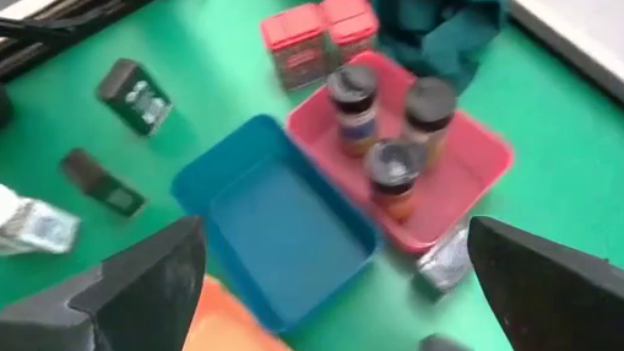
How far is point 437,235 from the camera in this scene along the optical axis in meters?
0.396

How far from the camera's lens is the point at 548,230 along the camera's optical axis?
383 millimetres

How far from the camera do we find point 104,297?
63 millimetres

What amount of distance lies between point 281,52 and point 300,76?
52 mm

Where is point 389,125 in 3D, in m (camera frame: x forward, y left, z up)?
(0.453, -0.088, 0.057)

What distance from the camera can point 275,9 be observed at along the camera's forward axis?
22.09 inches

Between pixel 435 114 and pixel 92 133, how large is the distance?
43.7cm

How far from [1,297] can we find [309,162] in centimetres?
38.2

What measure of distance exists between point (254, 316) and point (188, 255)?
0.827 ft

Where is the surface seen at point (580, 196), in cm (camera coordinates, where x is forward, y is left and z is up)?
(39.0, -26.0, -2.1)

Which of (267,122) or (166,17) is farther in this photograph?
(166,17)

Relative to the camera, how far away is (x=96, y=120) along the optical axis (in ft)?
1.727

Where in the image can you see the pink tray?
[482,161]

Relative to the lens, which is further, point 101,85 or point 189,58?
point 189,58

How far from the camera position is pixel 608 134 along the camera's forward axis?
1.345ft

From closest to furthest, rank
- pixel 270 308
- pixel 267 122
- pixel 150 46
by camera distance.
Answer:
pixel 270 308
pixel 267 122
pixel 150 46

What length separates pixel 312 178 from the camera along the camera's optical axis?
43.0 centimetres

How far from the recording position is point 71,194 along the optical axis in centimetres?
48.2
